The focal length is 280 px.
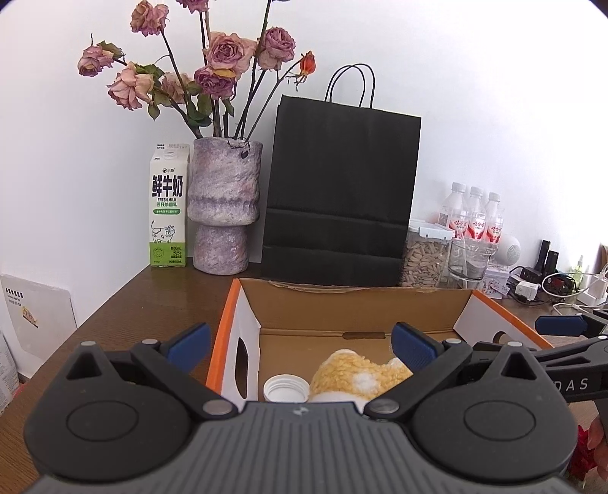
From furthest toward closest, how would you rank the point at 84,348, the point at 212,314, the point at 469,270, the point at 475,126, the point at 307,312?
1. the point at 475,126
2. the point at 469,270
3. the point at 212,314
4. the point at 307,312
5. the point at 84,348

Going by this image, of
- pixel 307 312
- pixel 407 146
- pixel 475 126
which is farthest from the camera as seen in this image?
pixel 475 126

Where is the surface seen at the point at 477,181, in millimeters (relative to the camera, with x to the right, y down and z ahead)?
(429, -178, 578)

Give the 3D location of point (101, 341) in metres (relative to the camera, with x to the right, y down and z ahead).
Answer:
(-0.233, 0.101, 0.259)

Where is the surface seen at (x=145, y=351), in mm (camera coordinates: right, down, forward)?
(-53, 33, 82)

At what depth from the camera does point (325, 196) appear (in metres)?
0.47

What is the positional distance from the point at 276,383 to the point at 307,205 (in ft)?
1.01

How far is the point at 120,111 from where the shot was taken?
489 mm

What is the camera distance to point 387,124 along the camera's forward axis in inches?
17.25

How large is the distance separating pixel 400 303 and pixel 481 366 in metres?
0.27

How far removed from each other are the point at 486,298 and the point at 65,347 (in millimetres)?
532

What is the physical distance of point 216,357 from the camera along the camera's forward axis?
0.576 feet

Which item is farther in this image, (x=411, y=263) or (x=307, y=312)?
(x=411, y=263)

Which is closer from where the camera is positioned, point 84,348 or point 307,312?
point 84,348

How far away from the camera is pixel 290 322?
13.15 inches

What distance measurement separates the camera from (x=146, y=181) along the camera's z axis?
54.0 centimetres

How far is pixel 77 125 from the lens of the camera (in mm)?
483

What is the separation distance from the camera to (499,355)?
7.5 centimetres

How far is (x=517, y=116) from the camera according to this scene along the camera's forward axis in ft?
1.74

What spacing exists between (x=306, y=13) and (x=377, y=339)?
0.65m

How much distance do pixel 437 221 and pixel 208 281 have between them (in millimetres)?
506

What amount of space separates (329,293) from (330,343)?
0.06 metres

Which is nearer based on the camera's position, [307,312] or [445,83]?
[307,312]
